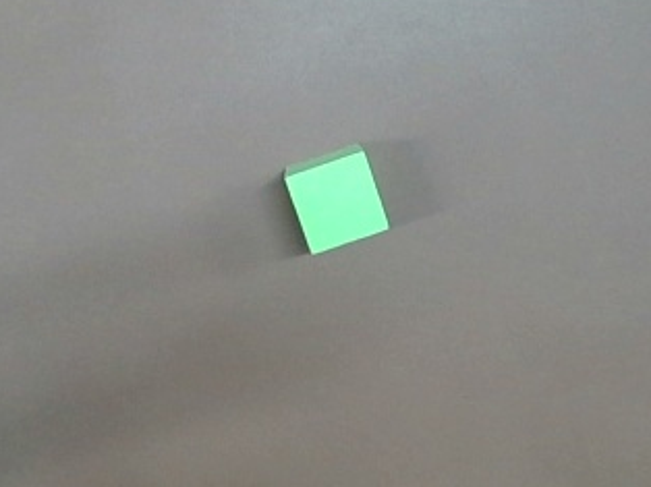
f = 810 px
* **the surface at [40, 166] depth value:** 62.9 cm.
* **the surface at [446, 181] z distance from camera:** 64.3 cm.
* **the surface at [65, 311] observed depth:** 65.3 cm.
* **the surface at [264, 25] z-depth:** 61.5 cm.
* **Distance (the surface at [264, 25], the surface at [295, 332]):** 24.6 cm.
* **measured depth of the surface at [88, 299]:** 65.1 cm.
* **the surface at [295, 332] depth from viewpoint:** 66.3 cm.
